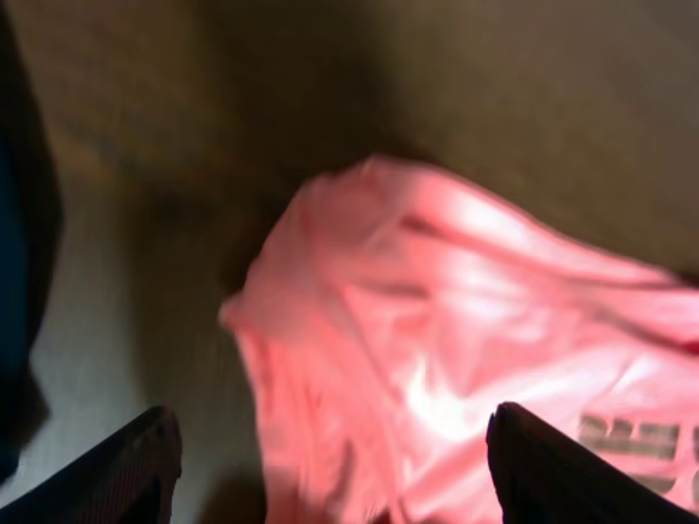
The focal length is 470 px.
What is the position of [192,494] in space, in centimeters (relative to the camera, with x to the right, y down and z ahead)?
(-5.5, 8.1, 16.3)

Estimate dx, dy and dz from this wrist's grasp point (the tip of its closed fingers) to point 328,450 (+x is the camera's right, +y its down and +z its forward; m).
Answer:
(-0.004, 0.039, 0.086)

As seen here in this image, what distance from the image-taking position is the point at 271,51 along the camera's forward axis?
181 mm

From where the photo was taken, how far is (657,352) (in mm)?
249

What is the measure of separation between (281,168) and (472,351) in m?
0.11

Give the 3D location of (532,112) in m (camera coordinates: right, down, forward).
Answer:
(0.088, -0.072, 0.229)

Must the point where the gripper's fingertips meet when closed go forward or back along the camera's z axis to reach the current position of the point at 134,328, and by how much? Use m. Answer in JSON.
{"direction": "forward", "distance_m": 0.063}

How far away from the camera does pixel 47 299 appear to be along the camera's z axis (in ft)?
0.48

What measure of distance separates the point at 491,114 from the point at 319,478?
0.570 feet

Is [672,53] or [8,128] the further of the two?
[672,53]

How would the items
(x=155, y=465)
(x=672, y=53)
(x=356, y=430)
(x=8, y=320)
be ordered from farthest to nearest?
(x=672, y=53)
(x=356, y=430)
(x=8, y=320)
(x=155, y=465)

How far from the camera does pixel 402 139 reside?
0.20m

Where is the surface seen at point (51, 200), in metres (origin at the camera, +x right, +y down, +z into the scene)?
(-0.097, -0.020, 0.149)

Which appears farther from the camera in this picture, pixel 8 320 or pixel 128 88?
pixel 128 88

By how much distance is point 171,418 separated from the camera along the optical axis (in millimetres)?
92

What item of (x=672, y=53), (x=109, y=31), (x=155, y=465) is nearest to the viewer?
(x=155, y=465)

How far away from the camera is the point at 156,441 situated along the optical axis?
8.2 centimetres

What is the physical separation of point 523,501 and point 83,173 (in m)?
0.15

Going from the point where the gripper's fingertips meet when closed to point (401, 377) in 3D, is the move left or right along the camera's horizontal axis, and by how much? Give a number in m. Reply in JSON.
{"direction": "right", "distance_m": 0.025}

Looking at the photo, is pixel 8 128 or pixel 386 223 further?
pixel 386 223

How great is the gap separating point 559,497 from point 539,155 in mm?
192

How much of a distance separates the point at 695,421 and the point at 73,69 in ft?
1.11

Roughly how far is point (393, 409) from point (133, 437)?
13.1 cm

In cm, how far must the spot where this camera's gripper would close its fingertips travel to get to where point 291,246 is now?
9.5

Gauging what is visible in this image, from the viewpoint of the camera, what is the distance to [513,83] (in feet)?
0.74

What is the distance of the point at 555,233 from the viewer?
231 millimetres

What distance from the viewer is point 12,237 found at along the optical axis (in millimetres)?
137
